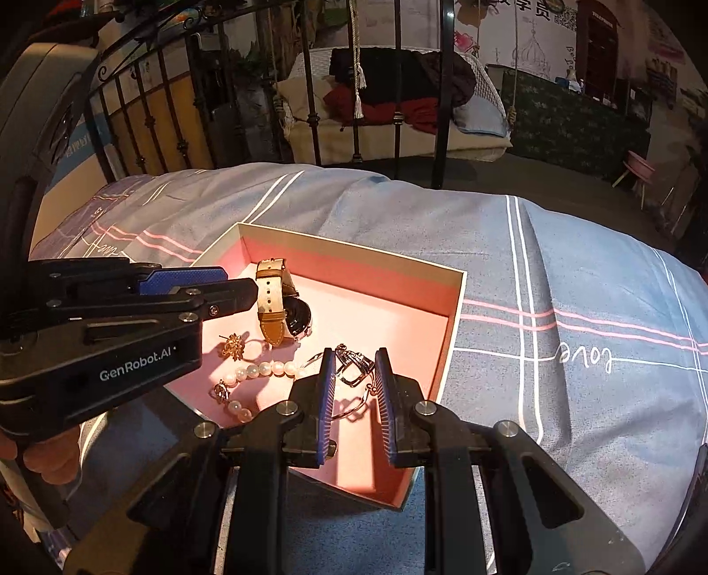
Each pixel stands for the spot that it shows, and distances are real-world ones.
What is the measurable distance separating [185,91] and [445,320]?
2.965 feet

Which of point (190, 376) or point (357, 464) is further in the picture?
point (190, 376)

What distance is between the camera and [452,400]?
15.9cm

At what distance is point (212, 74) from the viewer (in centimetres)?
85.8

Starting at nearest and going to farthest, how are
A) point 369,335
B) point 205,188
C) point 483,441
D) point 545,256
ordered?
1. point 483,441
2. point 369,335
3. point 545,256
4. point 205,188

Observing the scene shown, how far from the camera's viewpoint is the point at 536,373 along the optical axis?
0.162 meters

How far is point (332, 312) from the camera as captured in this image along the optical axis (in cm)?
21.5

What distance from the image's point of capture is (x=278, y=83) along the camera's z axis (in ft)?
3.525

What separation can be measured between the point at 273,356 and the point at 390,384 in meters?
0.121

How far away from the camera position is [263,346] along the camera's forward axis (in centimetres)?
19.6

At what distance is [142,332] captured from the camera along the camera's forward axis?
0.205 feet

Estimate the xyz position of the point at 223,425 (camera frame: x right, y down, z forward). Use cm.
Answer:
(-8.7, 9.4, 15.2)

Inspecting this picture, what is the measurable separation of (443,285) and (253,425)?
15.4 cm

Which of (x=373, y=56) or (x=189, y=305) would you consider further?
(x=373, y=56)

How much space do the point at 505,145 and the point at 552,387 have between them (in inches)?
48.88

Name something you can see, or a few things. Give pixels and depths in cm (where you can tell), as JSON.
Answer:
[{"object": "tan-strap watch", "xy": [271, 301], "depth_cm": 16.2}, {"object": "gold flower earring", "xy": [232, 345], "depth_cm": 19.0}, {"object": "silver ring", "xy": [352, 365]}, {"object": "pearl bracelet", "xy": [261, 369]}]

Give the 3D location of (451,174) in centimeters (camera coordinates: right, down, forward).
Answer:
(58.1, -65.9, 143.6)

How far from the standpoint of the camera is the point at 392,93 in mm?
1045
